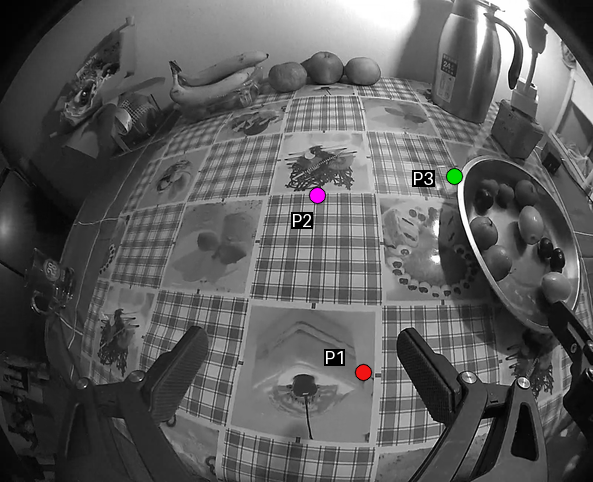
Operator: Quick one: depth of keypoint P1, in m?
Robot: It's roughly 0.166 m from the lens.
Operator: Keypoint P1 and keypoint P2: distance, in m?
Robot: 0.186 m
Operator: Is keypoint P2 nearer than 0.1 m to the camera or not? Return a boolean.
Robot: false
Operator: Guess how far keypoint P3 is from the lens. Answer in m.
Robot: Roughly 0.233 m from the viewpoint.
